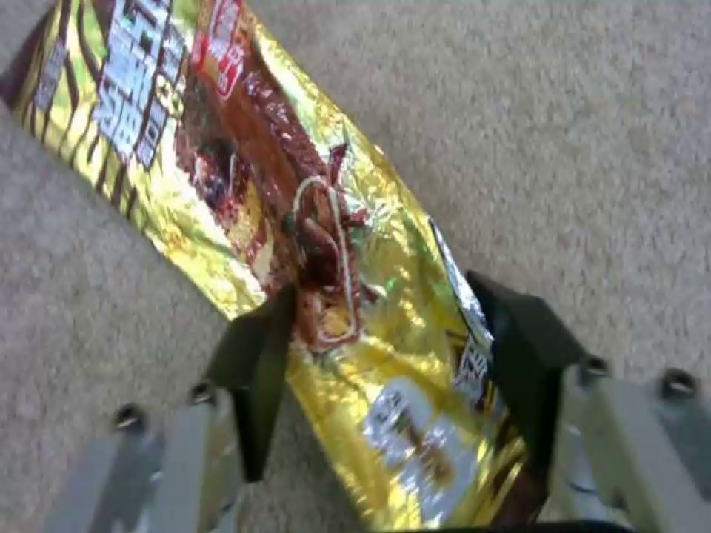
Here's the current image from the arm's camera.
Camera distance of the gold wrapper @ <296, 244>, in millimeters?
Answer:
approximately 127 mm
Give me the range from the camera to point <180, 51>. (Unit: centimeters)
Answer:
approximately 13.5 cm
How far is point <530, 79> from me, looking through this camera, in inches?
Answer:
approximately 6.1 in
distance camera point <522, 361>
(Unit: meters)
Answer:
approximately 0.092 m
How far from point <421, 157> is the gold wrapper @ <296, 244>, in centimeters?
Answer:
approximately 5.6 cm
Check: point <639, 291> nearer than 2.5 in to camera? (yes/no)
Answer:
no
